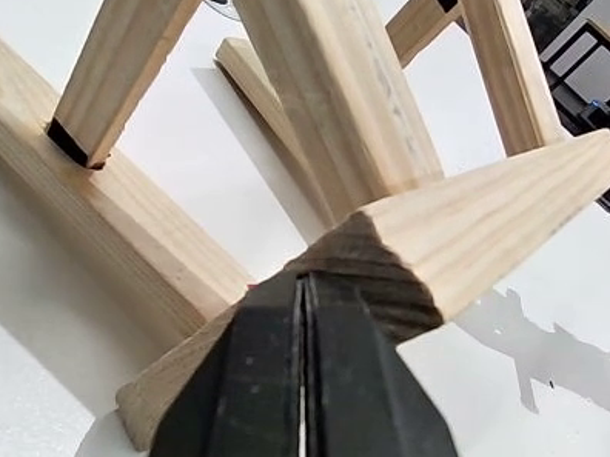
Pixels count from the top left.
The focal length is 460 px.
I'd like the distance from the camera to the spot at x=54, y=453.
about 144 millimetres
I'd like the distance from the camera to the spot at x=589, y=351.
about 381 millimetres
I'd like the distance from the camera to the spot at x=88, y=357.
about 169 millimetres
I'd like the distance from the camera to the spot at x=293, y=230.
about 279 millimetres
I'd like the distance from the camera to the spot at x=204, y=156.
about 276 millimetres
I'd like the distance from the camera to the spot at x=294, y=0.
about 105 millimetres
